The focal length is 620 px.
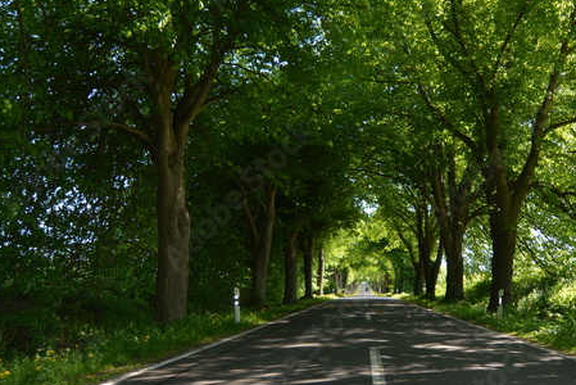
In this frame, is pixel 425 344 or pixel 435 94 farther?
pixel 435 94

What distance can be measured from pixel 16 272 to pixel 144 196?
4.05m

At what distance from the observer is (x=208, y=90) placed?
1483 cm

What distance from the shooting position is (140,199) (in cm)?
1723

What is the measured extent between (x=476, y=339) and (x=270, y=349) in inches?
176

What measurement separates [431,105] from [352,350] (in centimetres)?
1225

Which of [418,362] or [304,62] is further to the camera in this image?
[304,62]

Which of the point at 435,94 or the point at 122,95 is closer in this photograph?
the point at 122,95

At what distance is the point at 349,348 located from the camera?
1126cm

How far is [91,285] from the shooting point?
52.5ft

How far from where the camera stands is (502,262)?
19.4m

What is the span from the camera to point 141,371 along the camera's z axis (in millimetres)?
9072

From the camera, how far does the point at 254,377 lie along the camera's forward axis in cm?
817

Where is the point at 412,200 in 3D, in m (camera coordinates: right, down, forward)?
(7.30, 0.48, 35.42)

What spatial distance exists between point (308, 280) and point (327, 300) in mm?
2201

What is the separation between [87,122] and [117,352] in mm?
4905

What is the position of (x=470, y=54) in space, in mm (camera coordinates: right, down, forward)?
(5678, -4266, 18739)

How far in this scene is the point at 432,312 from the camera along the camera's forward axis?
24.2 meters

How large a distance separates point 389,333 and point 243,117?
22.2 ft

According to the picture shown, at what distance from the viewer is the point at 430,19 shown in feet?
61.2

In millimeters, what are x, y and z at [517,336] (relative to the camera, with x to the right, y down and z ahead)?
(5220, 3264, 13578)

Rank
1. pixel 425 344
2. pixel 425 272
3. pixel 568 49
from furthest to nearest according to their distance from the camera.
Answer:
pixel 425 272
pixel 568 49
pixel 425 344

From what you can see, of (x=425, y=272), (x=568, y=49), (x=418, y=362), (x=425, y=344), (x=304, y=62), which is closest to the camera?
(x=418, y=362)
